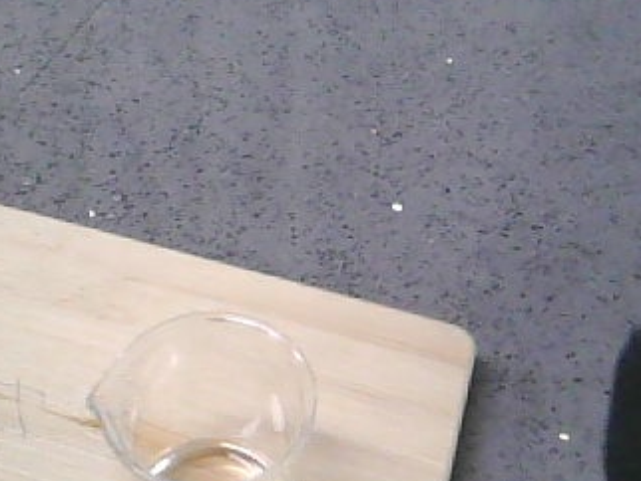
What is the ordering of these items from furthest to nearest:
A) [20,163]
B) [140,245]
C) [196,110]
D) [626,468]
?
[196,110] → [20,163] → [140,245] → [626,468]

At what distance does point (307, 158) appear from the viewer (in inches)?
16.05

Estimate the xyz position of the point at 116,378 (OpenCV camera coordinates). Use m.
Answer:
(-0.048, 0.032, 0.234)

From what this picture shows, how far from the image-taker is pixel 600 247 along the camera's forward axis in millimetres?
380

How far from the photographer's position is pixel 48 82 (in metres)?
0.435

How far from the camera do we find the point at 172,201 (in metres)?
0.384

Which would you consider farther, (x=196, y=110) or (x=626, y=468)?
(x=196, y=110)

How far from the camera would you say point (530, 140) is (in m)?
0.425

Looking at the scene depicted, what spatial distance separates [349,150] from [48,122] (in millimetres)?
129

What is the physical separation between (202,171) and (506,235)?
0.409 feet

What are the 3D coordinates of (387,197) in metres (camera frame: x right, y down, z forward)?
(0.027, -0.017, 0.394)

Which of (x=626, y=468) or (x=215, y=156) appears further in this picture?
(x=215, y=156)

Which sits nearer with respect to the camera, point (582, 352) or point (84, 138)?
point (582, 352)

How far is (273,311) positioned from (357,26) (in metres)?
0.207

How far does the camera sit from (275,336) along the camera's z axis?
0.790 feet

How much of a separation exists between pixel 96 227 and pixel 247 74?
0.116m

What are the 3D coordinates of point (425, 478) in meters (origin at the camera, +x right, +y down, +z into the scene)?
(0.029, 0.066, 0.285)

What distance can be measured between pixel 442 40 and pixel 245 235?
16.8 cm

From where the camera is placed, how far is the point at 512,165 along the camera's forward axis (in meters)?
0.412

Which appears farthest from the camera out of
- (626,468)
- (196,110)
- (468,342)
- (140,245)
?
(196,110)

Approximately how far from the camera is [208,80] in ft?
1.454

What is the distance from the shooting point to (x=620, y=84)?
459 mm

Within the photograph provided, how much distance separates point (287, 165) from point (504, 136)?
0.322ft
